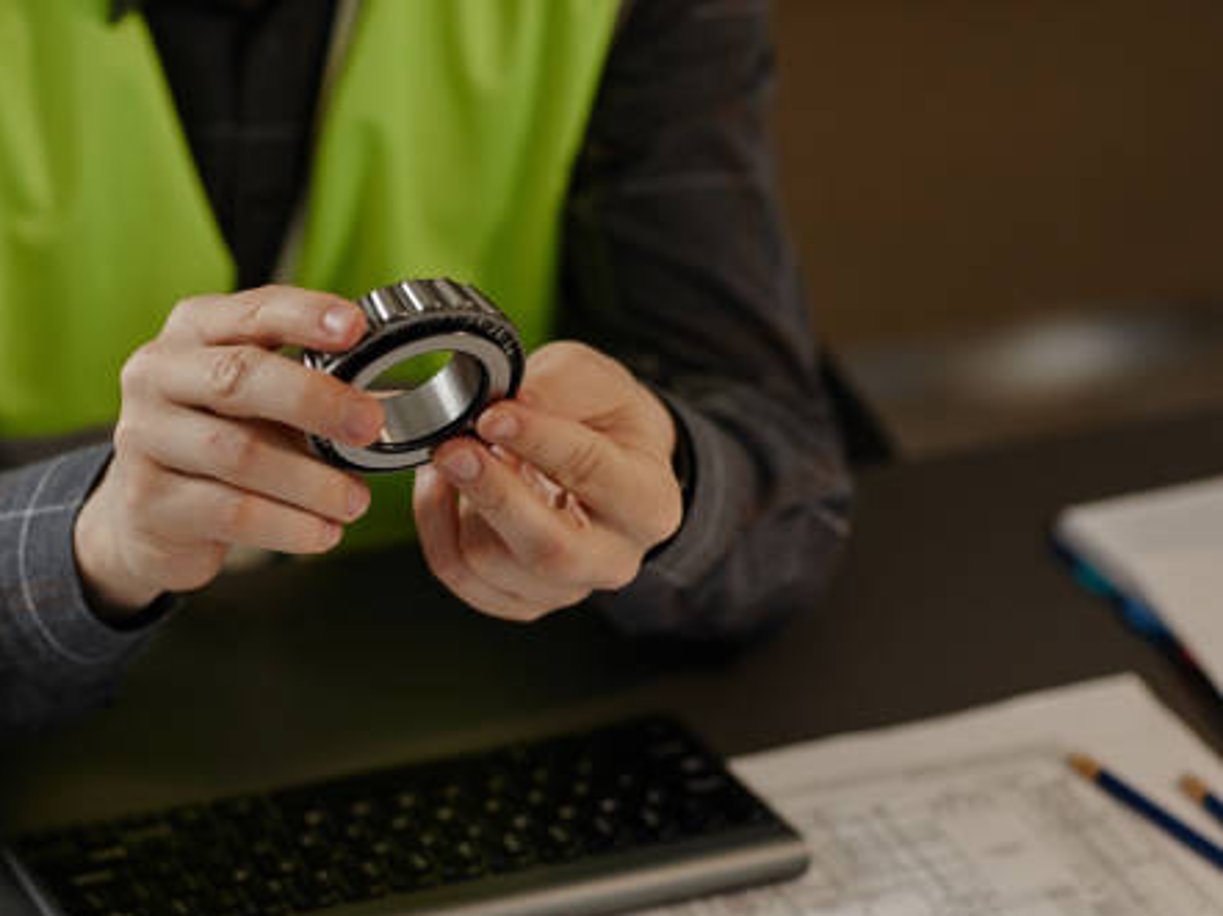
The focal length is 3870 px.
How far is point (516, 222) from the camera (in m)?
1.622
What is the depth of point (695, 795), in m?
1.430
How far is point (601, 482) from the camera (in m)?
1.340
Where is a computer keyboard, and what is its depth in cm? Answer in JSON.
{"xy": [399, 862], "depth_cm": 139.3}
